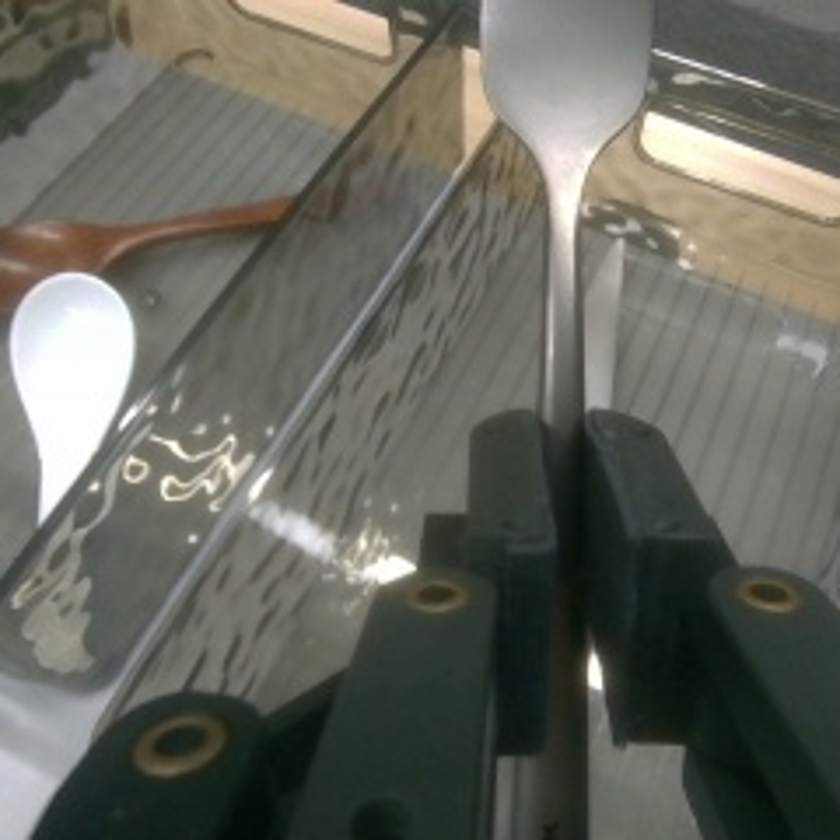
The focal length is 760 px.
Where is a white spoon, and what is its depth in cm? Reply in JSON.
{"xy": [75, 341], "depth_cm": 26.5}
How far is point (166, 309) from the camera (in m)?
0.293
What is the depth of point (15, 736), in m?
0.228
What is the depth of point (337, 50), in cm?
31.7
